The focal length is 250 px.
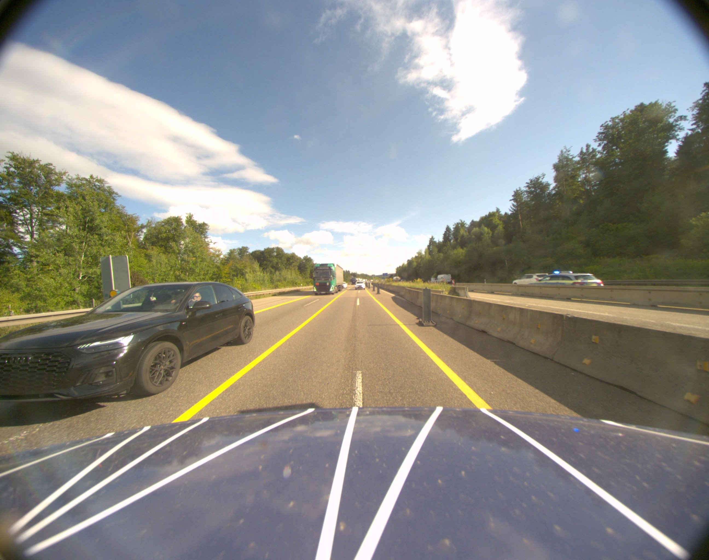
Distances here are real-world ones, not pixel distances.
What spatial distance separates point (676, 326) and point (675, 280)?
77.8ft

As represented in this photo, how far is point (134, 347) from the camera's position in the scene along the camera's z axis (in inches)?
129

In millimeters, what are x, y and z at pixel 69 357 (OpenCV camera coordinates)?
(-3266, 853, 2837)

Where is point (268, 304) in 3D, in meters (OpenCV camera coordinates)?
(-6.80, 1.70, 19.38)

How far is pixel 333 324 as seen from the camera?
9581mm

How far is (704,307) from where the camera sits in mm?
8486

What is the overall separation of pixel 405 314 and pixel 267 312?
305 inches

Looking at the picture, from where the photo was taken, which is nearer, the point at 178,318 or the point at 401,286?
the point at 178,318

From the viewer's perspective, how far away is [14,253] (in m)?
43.0

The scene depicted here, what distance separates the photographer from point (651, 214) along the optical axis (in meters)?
43.2

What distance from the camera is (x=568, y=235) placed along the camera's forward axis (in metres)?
49.6

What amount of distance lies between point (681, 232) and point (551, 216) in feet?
153

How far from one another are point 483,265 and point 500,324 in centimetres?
5483

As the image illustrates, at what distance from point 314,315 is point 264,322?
2.54m

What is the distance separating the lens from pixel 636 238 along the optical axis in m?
34.4

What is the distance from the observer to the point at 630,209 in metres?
48.9

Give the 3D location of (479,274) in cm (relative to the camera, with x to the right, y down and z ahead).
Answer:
(2771, -184, 5563)

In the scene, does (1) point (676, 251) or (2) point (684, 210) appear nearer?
(1) point (676, 251)

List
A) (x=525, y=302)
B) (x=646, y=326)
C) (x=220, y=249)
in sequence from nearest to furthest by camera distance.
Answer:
(x=646, y=326), (x=525, y=302), (x=220, y=249)

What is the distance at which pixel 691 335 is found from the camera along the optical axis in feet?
19.3

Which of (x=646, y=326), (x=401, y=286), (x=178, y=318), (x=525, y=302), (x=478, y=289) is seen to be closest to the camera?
(x=178, y=318)

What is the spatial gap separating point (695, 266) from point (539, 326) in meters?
33.3

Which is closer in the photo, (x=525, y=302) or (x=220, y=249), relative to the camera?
(x=525, y=302)
